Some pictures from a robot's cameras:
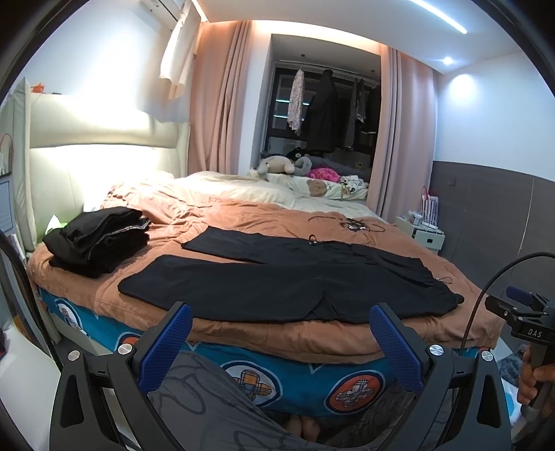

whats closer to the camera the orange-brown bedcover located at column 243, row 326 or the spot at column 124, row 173 The orange-brown bedcover located at column 243, row 326, I think.
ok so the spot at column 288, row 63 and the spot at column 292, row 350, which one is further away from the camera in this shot The more distant is the spot at column 288, row 63.
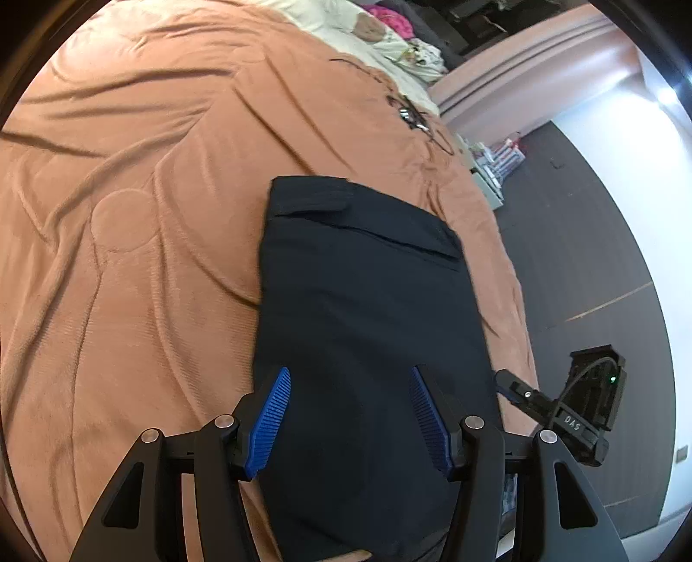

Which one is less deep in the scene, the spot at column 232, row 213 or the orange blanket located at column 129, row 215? Closer: the orange blanket located at column 129, row 215
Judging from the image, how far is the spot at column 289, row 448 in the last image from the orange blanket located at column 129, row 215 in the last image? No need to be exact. Somewhere around 17 centimetres.
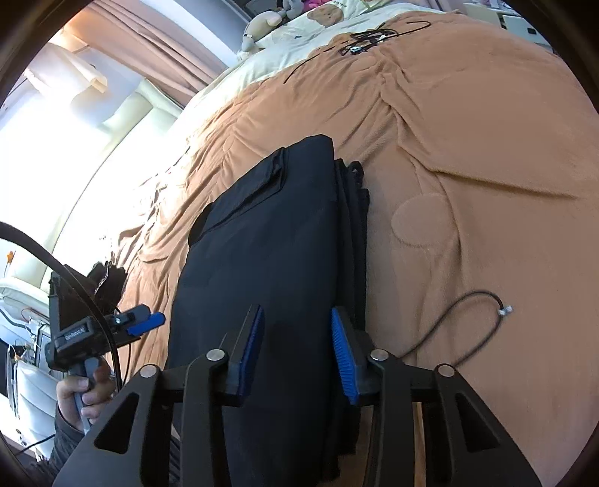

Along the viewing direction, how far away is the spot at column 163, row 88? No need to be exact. It's about 106 centimetres away.
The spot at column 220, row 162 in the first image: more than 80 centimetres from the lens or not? yep
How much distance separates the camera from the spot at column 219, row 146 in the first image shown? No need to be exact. Around 172 centimetres.
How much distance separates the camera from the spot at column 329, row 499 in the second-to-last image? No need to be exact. I'd estimate 12 centimetres.
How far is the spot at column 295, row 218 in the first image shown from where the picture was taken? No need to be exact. 107 centimetres or so.
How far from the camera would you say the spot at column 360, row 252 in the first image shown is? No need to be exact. I'd estimate 75 centimetres.
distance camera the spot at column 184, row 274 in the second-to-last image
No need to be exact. That's 13 centimetres.
